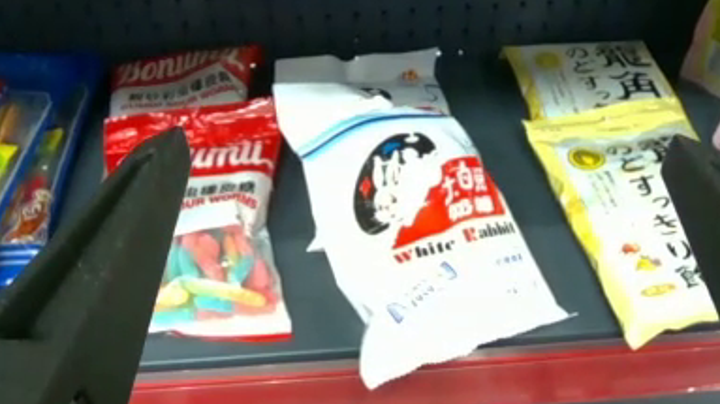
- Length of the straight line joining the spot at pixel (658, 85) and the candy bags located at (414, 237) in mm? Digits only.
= 261
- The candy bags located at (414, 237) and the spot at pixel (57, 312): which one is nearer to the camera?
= spot at pixel (57, 312)
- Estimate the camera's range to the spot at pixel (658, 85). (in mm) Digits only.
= 481
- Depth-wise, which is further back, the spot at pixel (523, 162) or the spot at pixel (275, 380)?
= spot at pixel (523, 162)
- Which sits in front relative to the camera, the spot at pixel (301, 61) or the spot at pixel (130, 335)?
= spot at pixel (130, 335)
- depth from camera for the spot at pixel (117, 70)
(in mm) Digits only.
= 513
